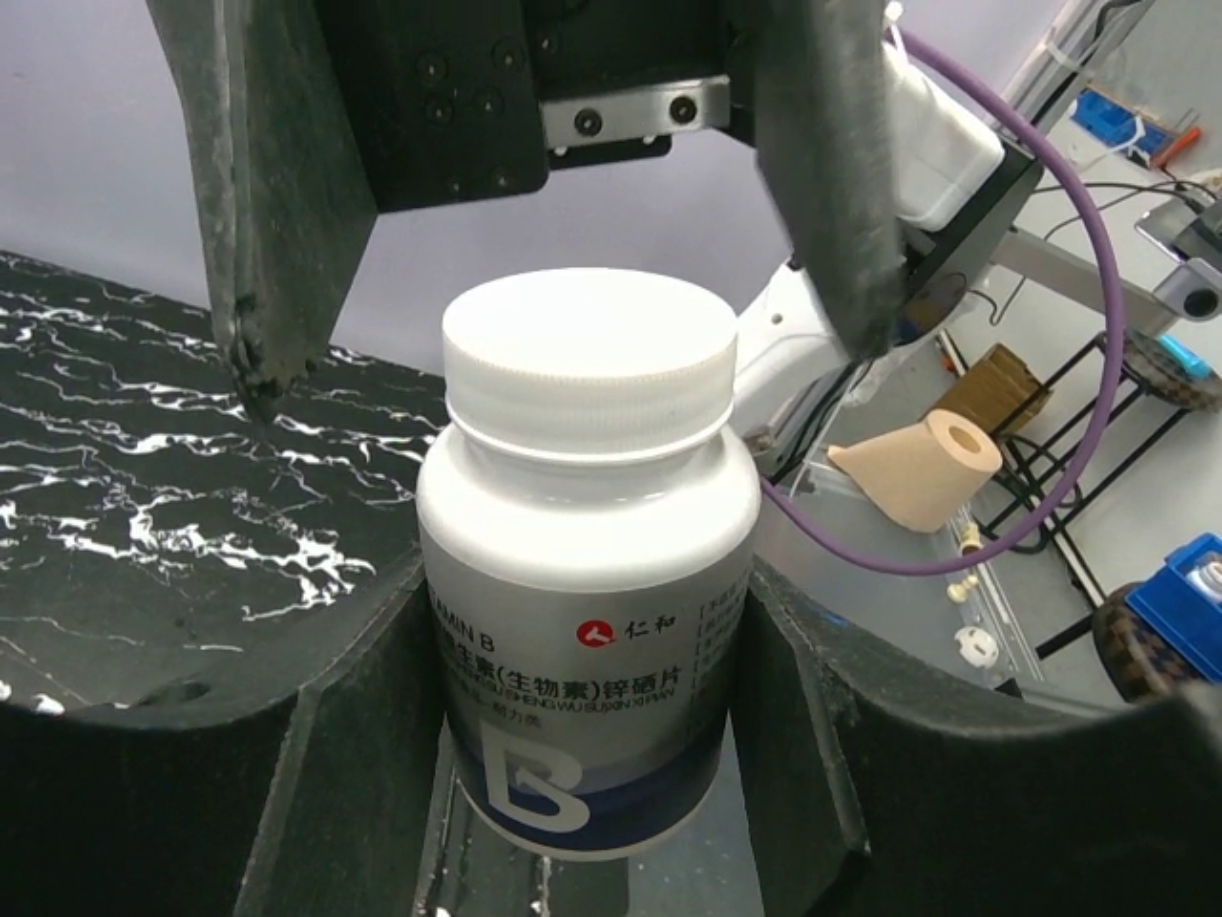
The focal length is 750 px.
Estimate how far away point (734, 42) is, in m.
0.14
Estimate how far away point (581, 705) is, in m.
0.10
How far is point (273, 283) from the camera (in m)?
0.10
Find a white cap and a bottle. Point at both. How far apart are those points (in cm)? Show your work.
White cap: pixel (583, 363), depth: about 8.5 cm
Bottle: pixel (587, 491), depth: about 9.2 cm
Gap across the image: about 1.5 cm
Depth gap = 9.2 - 8.5 = 0.7 cm
Distance = sqrt(gap across the image^2 + depth gap^2) = sqrt(1.5^2 + 0.7^2) = 1.7 cm
